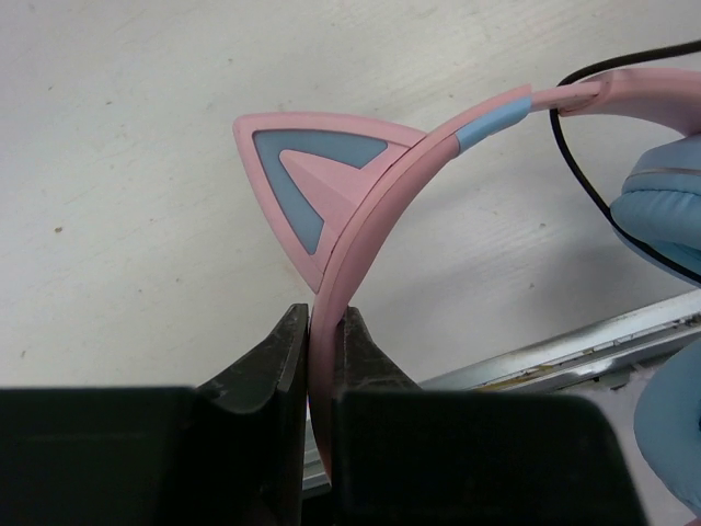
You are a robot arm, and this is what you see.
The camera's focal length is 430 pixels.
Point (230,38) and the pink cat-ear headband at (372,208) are 214 millimetres apart.
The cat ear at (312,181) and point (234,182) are 183 millimetres apart.
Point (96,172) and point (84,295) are 97 millimetres apart.
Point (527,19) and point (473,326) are 182 millimetres apart.
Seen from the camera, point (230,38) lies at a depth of 269 millimetres.
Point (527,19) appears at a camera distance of 236 millimetres.
